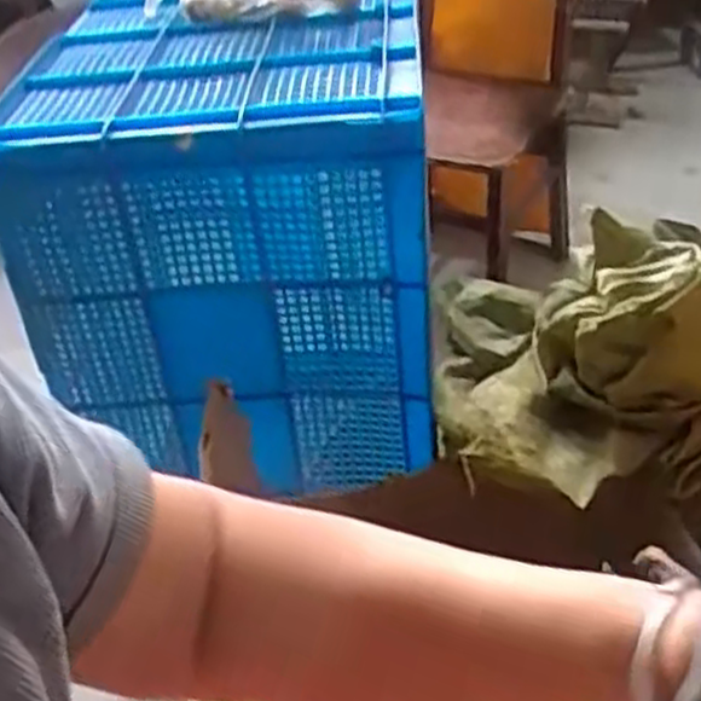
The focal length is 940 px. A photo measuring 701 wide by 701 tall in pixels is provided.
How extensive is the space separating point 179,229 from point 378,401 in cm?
32.5

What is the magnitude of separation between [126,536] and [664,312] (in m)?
0.780

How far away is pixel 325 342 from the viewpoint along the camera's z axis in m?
1.128

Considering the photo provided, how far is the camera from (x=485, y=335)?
1442 millimetres

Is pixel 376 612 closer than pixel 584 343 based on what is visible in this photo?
Yes

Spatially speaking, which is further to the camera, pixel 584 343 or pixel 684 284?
pixel 584 343

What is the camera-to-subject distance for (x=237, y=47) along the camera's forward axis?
1.118m

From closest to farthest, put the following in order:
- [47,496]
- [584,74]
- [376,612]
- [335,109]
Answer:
[47,496] < [376,612] < [335,109] < [584,74]

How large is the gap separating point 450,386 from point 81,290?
0.572 m

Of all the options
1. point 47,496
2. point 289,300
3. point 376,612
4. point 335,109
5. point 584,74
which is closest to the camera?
point 47,496

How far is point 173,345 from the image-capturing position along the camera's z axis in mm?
1101

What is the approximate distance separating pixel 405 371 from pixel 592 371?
8.94 inches

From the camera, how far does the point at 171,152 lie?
3.167 ft

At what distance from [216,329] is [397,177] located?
0.289 meters

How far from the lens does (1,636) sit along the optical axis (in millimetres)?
267

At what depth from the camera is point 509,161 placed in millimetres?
1633

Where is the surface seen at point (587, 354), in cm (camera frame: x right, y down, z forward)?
(28.0, 0.4, 112.2)

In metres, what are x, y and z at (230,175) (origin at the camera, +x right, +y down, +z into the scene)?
(-0.126, -0.183, 0.974)

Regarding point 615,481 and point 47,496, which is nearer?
point 47,496

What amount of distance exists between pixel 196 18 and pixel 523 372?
646 mm

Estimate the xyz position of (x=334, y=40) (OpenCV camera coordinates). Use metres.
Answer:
(-0.019, -0.367, 1.096)

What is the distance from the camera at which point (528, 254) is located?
6.604ft

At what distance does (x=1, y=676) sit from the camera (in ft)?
0.856
